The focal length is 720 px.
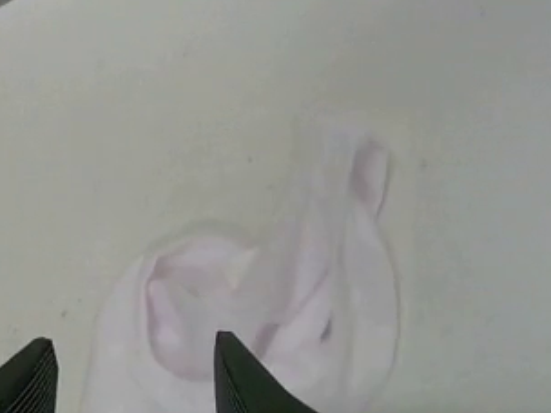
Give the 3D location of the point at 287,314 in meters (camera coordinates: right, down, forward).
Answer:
(0.004, 0.042, 0.281)

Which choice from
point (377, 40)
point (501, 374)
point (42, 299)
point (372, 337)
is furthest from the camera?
point (42, 299)

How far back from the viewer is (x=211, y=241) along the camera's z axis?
306mm

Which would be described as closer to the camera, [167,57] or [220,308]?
[220,308]

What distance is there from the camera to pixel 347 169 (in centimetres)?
27.9

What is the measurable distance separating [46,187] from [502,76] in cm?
22.8

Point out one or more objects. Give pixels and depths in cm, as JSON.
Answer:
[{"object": "shirt", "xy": [191, 325], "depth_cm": 30.3}]

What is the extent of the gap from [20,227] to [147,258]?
0.311ft

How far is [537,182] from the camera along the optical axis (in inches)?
9.62

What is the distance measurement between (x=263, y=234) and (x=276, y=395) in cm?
18.7

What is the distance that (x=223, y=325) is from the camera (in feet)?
0.97

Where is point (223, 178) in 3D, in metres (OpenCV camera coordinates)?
(-0.023, -0.012, 0.308)

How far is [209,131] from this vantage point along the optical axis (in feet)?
1.04

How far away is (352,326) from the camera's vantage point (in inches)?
10.48

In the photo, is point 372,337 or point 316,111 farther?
point 316,111

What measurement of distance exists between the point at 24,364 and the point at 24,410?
1.8 centimetres

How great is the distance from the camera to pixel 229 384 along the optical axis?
113mm

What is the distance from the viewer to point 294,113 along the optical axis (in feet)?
0.97
